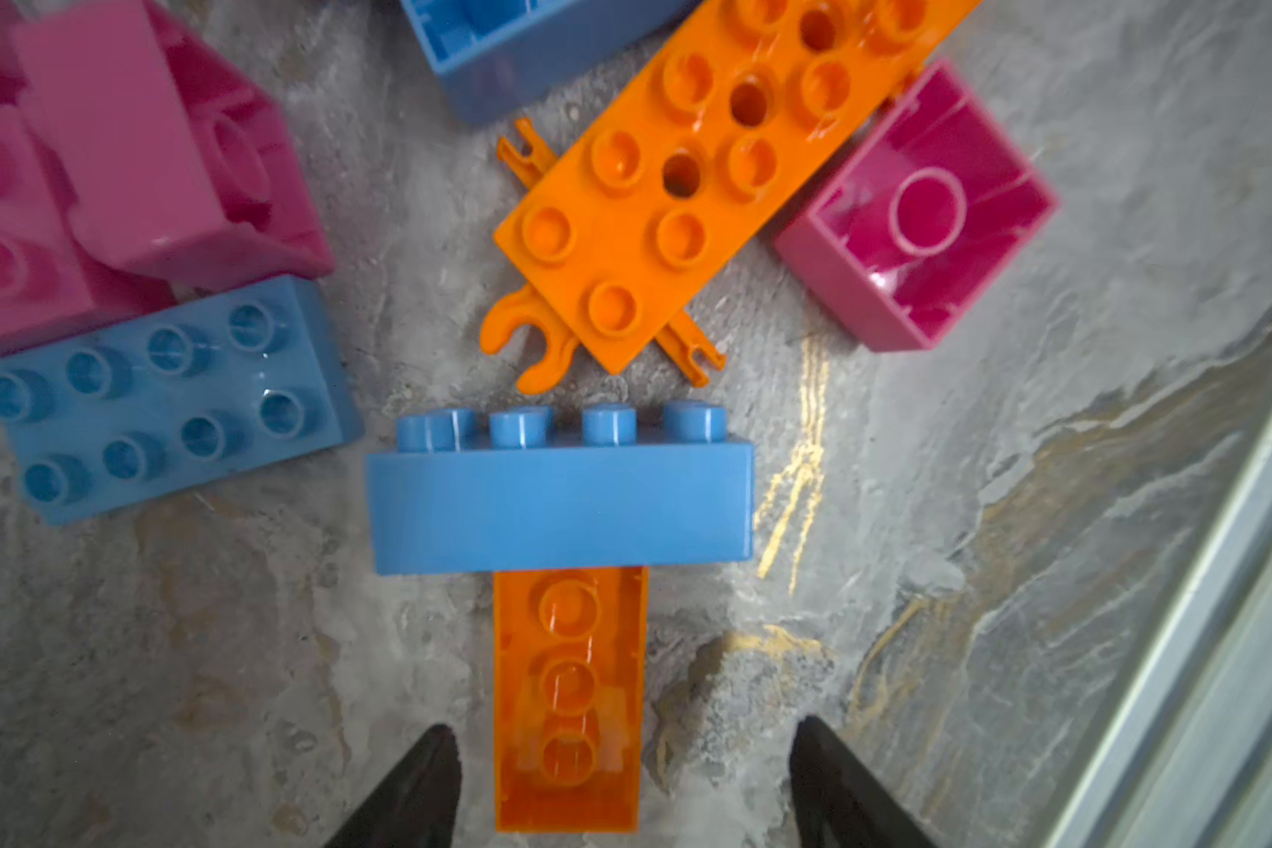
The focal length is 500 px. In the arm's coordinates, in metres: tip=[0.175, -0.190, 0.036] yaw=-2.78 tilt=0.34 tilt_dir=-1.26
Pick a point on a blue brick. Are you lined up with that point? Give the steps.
Blue brick: pixel (557, 512)
Where the gripper would land: (616, 699)
Error right in the picture: about -0.010 m
Error up in the picture: about 0.044 m
Picture right, in the arm's axes = (cos(yaw), sin(yaw)) = (cos(-2.78), sin(-2.78)) = (-0.935, -0.354)
Picture up, in the arm's axes = (-sin(yaw), cos(yaw)) = (0.354, -0.935)
Move = error right * picture right + error up * picture up = -0.010 * (-0.935, -0.354) + 0.044 * (0.354, -0.935) = (0.025, -0.038) m
Goal = tip + move = (0.175, -0.190) + (0.025, -0.038) = (0.200, -0.228) m
Length of the move = sqrt(0.025^2 + (-0.038)^2) = 0.045 m
Lined up (within 0.02 m)? 0.045 >= 0.02, so no
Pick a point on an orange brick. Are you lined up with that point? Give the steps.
Orange brick: pixel (569, 699)
Where the gripper would land: (616, 699)
Error right in the picture: about -0.010 m
Error up in the picture: about 0.001 m
Picture right, in the arm's axes = (cos(yaw), sin(yaw)) = (cos(-2.78), sin(-2.78)) = (-0.935, -0.354)
Picture up, in the arm's axes = (-sin(yaw), cos(yaw)) = (0.354, -0.935)
Move = error right * picture right + error up * picture up = -0.010 * (-0.935, -0.354) + 0.001 * (0.354, -0.935) = (0.010, 0.003) m
Goal = tip + move = (0.175, -0.190) + (0.010, 0.003) = (0.185, -0.187) m
Length of the move = sqrt(0.010^2 + 0.003^2) = 0.010 m
Lined up (within 0.02 m)? 0.010 < 0.02, so yes
